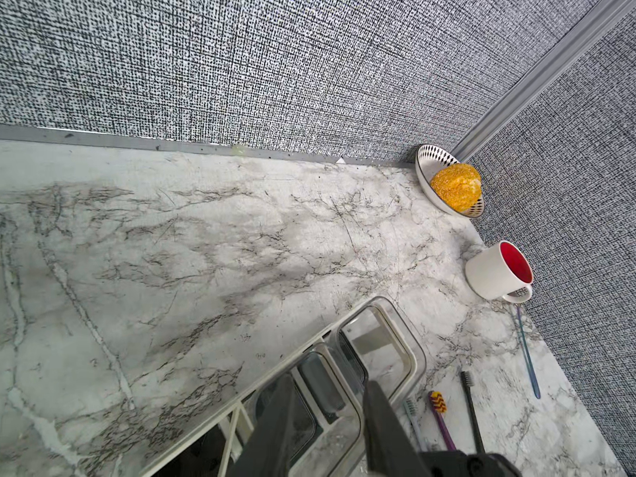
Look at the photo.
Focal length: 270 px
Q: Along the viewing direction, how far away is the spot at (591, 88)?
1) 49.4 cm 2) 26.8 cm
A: 1
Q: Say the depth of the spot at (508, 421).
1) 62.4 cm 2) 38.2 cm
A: 2
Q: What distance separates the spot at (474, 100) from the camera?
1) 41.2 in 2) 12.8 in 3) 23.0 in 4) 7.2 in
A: 3
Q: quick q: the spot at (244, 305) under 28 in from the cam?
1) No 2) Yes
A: 2
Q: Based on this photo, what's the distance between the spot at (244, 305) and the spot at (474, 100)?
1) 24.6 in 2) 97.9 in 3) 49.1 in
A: 1
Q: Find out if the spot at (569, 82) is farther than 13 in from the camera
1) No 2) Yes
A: 2
